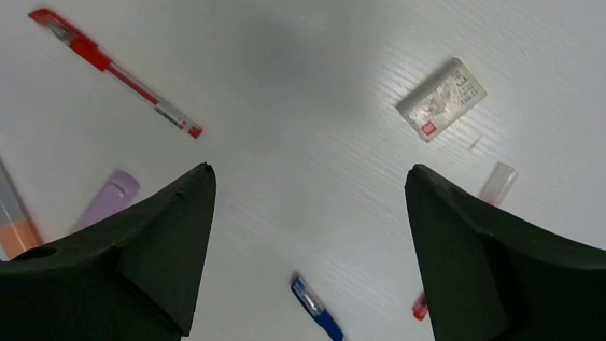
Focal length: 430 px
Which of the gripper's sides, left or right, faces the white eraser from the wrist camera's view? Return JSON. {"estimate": "right"}
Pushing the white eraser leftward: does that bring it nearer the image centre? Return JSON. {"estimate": "yes"}
